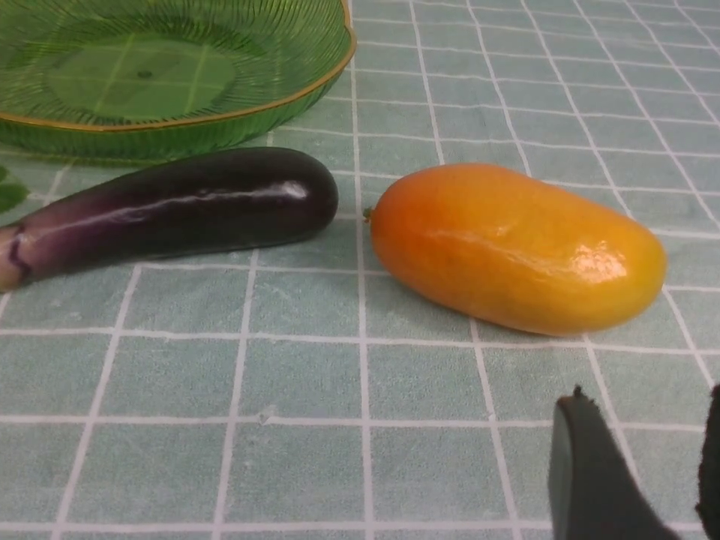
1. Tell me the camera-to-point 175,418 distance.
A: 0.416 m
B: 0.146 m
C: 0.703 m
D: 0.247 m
D
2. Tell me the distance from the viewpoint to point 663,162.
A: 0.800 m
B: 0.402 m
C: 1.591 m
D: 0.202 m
B
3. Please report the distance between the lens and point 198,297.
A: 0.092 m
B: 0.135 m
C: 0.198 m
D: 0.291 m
D
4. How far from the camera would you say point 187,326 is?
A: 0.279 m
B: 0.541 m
A
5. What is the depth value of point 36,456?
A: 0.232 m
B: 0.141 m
A
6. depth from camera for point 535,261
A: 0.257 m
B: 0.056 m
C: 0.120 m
A
